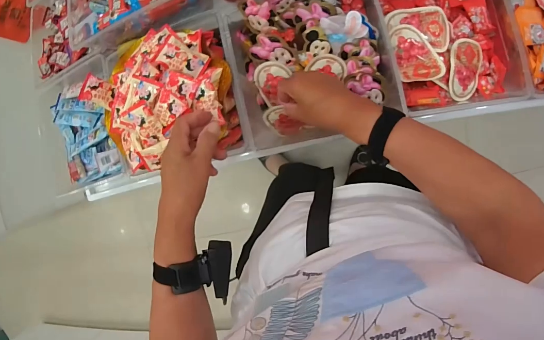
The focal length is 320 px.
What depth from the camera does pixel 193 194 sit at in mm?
359

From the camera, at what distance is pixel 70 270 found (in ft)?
6.156

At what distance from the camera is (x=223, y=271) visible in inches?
14.84

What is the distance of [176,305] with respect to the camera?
0.331 meters

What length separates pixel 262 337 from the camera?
19.5 centimetres

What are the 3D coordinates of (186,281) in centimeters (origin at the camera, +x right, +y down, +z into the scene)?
(-10.1, 12.8, 34.5)

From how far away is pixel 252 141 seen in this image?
50.5 centimetres

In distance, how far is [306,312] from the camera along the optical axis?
0.660 ft

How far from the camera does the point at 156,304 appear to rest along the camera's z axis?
1.095ft

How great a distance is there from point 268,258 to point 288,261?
0.031 m

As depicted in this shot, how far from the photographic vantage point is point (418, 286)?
6.97 inches

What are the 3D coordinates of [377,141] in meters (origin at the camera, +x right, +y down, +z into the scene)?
(0.118, -0.034, 0.345)

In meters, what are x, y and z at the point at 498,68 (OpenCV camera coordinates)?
(0.410, -0.198, 0.454)

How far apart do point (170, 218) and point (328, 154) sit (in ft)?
4.166
